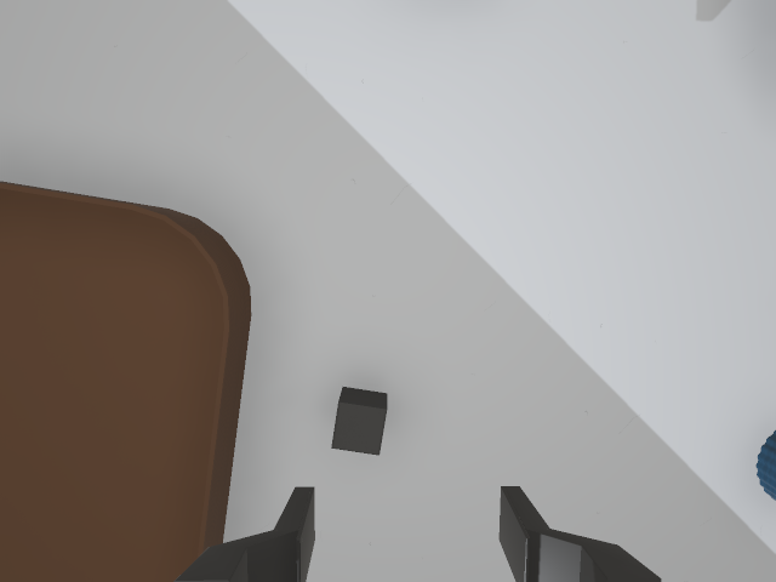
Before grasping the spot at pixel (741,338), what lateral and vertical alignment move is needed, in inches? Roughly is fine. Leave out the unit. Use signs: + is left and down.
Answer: -8, -2
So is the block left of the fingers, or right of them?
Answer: left
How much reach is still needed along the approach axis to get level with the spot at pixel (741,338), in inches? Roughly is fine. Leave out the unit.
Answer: 4
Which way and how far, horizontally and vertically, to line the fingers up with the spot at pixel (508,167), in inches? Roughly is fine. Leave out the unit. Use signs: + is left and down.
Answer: -2, -5
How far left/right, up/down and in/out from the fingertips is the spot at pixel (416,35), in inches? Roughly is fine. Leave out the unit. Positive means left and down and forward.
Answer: 0, -8, 4
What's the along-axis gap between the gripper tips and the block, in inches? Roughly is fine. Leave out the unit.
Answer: 3
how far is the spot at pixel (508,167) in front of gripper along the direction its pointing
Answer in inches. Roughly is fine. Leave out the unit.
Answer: 4
